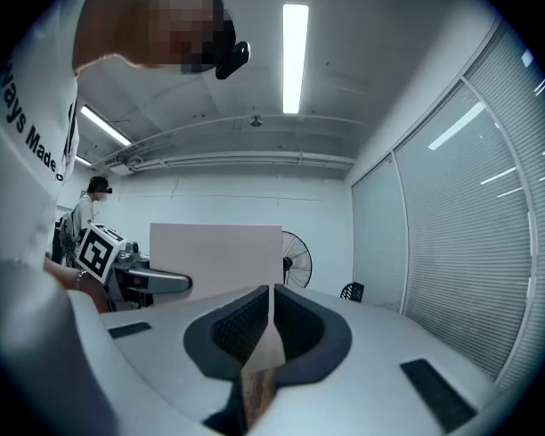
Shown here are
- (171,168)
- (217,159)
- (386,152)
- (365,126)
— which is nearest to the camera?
(386,152)

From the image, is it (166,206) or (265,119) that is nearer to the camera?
(265,119)

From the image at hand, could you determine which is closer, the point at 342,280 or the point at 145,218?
the point at 342,280

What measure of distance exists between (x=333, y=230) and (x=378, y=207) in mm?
991

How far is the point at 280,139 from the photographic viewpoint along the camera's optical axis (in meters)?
2.771

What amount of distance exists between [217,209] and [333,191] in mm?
2498

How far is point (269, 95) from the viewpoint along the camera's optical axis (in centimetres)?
211.8

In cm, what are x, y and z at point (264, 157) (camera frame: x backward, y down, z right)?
(-240.6, -114.8, -15.8)

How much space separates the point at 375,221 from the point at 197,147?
4.026m

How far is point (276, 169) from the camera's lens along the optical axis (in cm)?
288.1

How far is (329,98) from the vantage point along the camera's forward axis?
1.923m

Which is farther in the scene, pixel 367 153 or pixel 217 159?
pixel 217 159

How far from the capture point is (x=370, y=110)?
153.3 centimetres

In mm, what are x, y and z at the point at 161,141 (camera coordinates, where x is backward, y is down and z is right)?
(-2678, -2056, -2977)

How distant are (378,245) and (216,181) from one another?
3280 millimetres

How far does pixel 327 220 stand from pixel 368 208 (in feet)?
2.722

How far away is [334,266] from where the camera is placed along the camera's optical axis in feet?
7.592

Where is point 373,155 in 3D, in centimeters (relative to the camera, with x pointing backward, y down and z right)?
(-165.2, -93.7, 153.6)

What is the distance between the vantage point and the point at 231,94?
6.723 feet

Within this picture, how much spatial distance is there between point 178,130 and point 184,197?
1776 millimetres

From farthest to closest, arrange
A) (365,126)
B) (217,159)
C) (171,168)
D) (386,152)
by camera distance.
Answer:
1. (171,168)
2. (217,159)
3. (365,126)
4. (386,152)

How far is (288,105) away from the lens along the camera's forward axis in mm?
1409

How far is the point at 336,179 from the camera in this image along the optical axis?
2757mm
